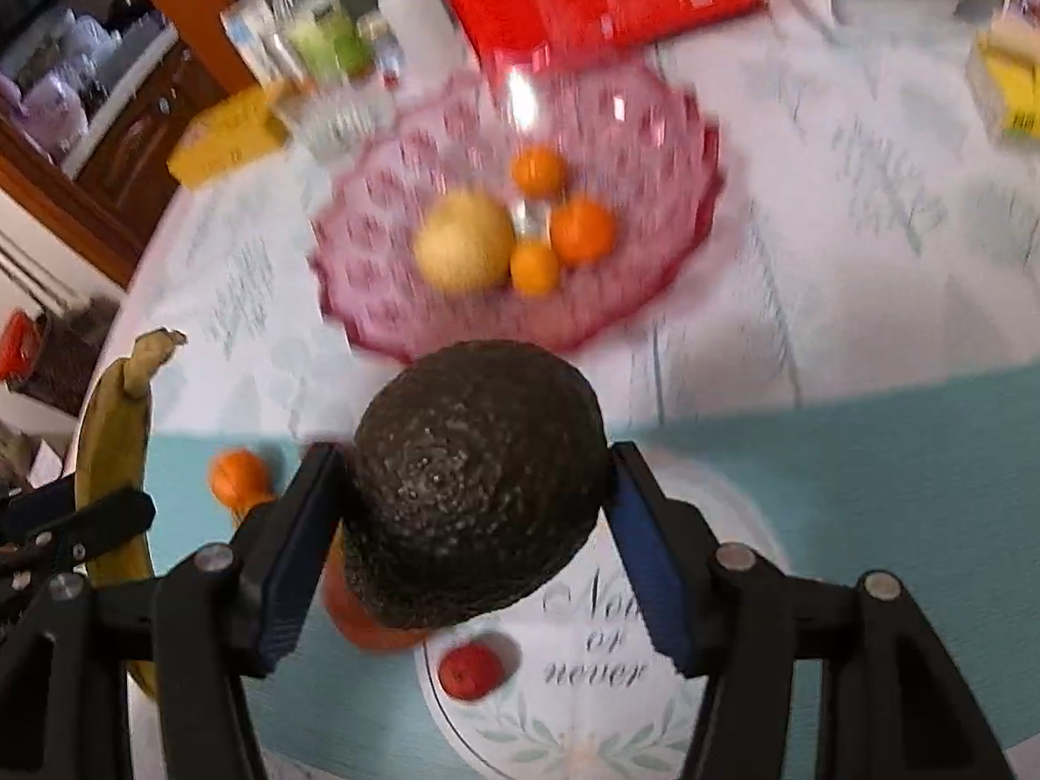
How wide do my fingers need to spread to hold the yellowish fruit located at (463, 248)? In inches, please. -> 2.5 inches.
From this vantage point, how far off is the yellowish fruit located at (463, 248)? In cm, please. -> 32.3 centimeters.
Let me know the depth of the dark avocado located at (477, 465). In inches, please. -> 3.8 inches.
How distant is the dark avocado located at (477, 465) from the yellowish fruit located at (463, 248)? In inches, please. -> 9.3 inches.
